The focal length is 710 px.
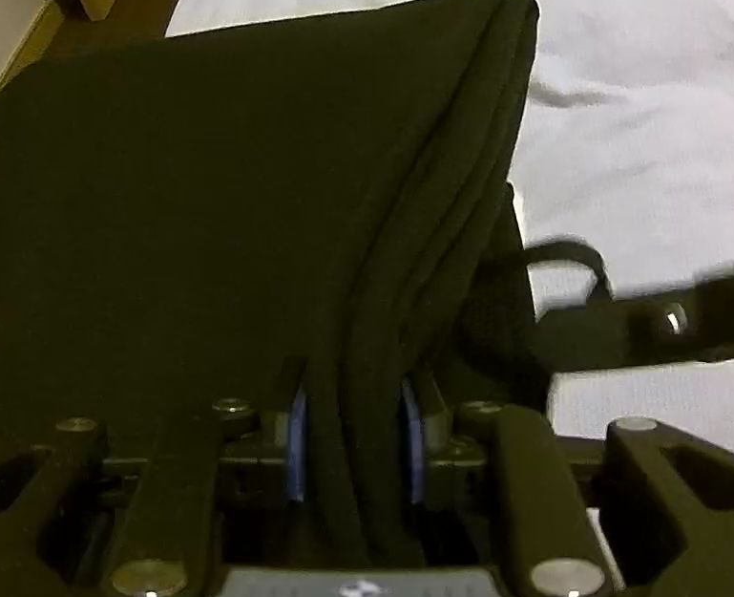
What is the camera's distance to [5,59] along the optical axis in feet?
4.998

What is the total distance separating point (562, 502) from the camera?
80mm

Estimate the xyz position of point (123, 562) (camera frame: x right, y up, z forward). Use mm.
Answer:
(-24, -27, 67)

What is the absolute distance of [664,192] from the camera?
0.418 m

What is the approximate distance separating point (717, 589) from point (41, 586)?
6.4cm

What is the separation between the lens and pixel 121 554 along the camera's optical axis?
0.223ft

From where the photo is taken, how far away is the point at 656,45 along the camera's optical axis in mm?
468

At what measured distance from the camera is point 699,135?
0.433 m

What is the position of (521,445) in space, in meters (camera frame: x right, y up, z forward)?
(0.021, -0.020, 0.094)

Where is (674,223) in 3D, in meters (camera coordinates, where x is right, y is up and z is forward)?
(0.188, 0.042, 0.407)

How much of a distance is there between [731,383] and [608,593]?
347mm

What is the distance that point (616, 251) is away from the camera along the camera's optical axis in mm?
404

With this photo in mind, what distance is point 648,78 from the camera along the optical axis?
457 mm

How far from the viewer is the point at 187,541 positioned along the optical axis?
0.235 feet
